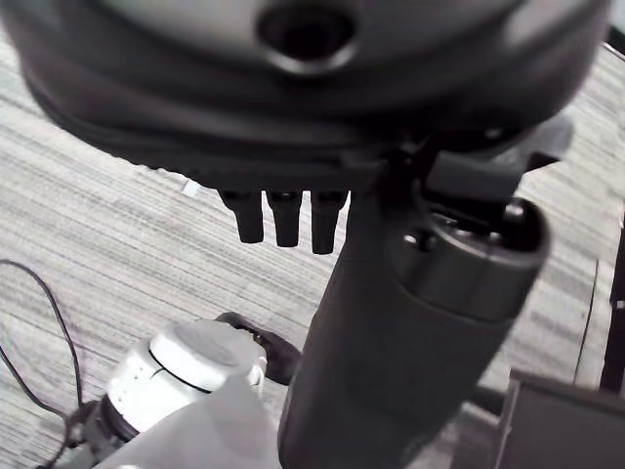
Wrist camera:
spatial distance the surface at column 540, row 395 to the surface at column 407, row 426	38.9 cm
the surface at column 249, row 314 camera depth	57.3 cm
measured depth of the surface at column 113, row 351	52.4 cm
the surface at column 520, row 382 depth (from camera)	37.6 cm
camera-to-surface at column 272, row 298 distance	58.6 cm
